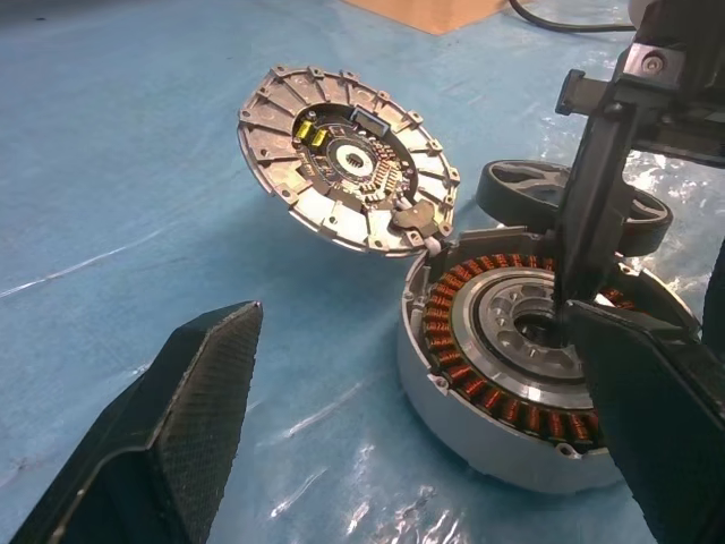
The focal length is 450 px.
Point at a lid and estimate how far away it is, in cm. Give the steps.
Pixel: (356, 167)
Edges: (251, 97), (451, 228)
Size in pixels = √((451 − 251)² + (228 − 97)²) = 239 px
True size ≈ 8.9 cm
Distance from the camera = focal length × true size / size in pixels = 450 × 8.9 / 239 = 16.8 cm
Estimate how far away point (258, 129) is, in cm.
15.8
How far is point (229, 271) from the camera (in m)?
0.19
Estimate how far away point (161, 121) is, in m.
0.27
